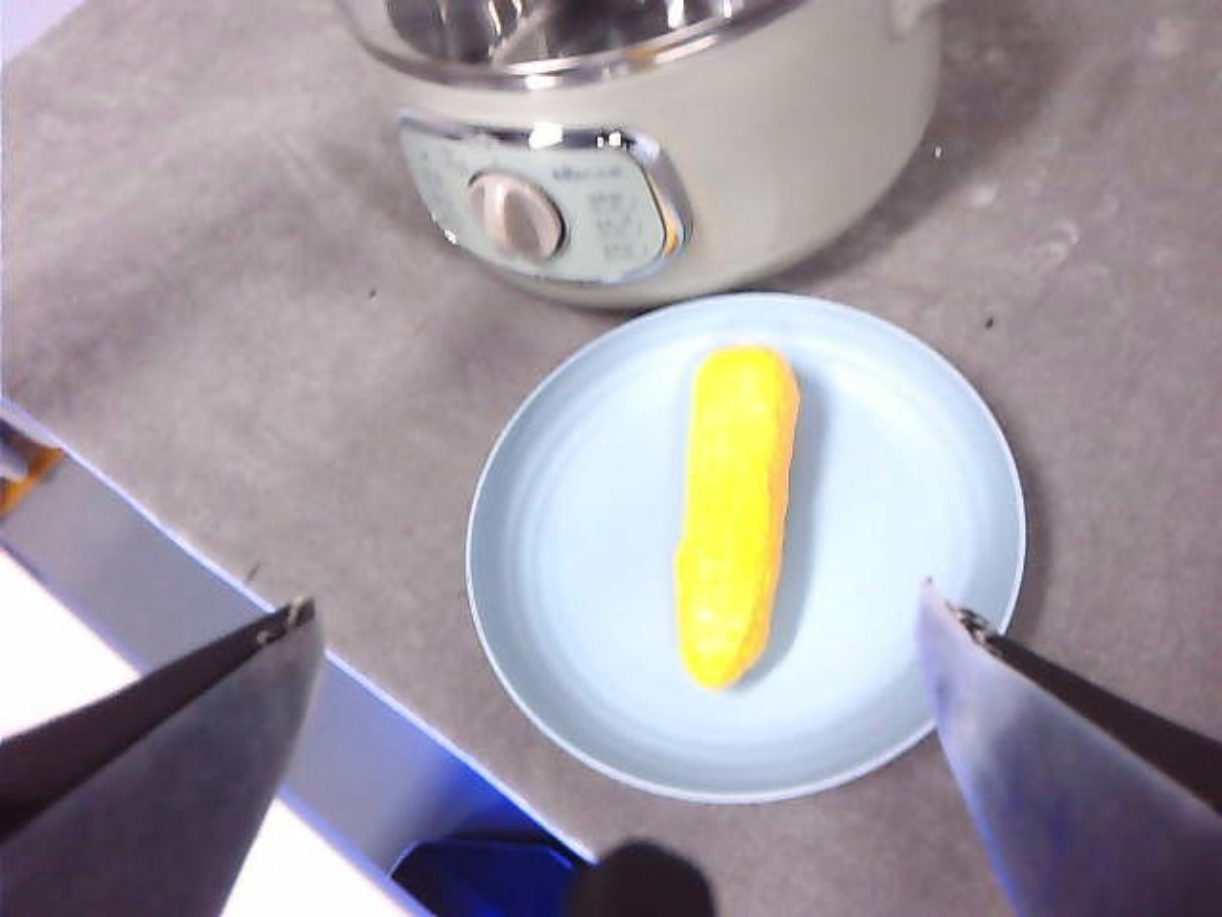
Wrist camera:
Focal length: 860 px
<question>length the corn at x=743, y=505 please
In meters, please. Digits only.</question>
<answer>0.130</answer>
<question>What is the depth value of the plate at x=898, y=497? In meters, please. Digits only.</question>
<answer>0.320</answer>
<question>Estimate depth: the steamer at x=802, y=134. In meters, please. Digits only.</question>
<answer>0.314</answer>
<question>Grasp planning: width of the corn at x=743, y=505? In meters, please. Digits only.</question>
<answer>0.037</answer>
